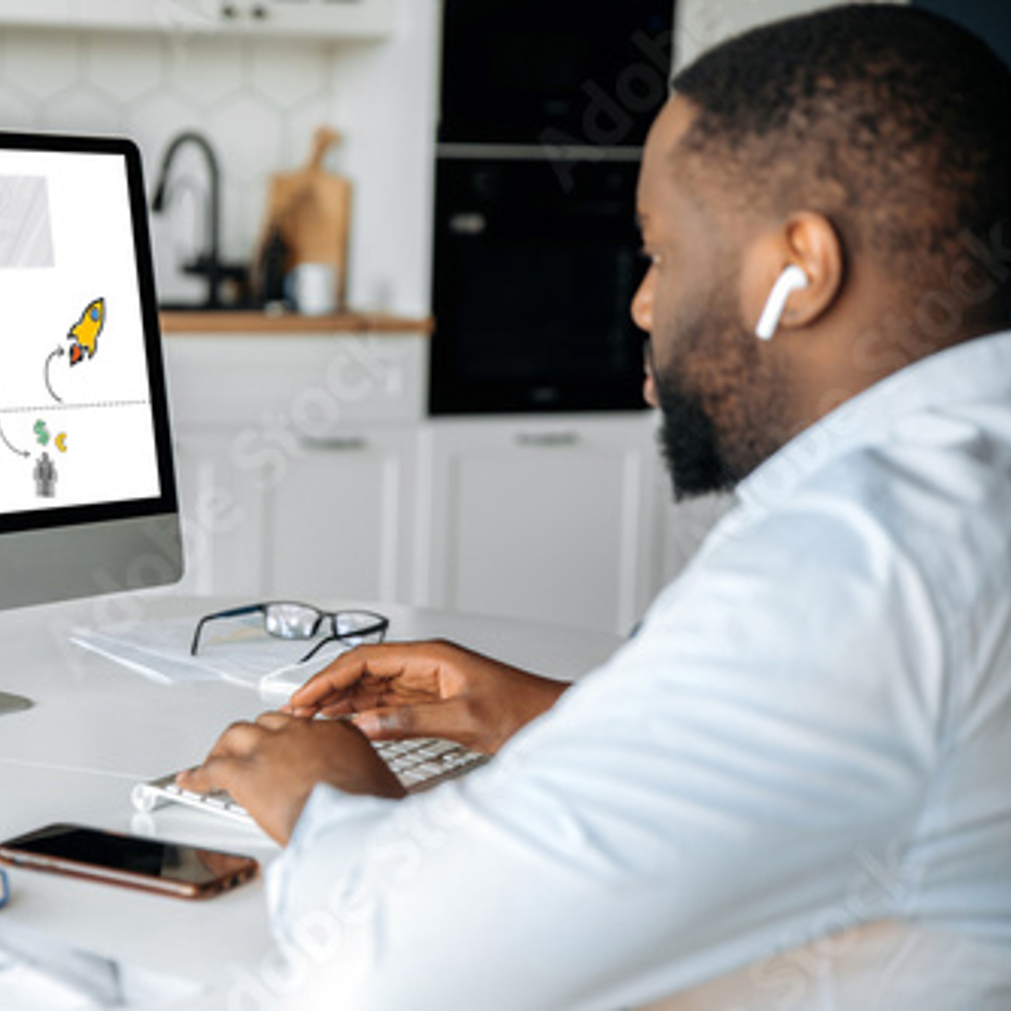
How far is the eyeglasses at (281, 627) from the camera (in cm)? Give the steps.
Edge pixels: (195, 625), (387, 634)
True span ≈ 19.6 cm
Span in the image = √((387 − 195)² + (634 − 625)²) = 192 px
Focal length ≈ 1760 px
Depth = focal length × true span ÷ span in the image = 1760 × 19.6 ÷ 192 = 179.7 cm
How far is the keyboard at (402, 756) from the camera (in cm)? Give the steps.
Edge pixels: (136, 810), (488, 758)
True span ≈ 26.0 cm
Span in the image = √((488 − 136)² + (810 − 758)²) = 356 px
Depth = focal length × true span ÷ span in the image = 1760 × 26.0 ÷ 356 = 128.5 cm
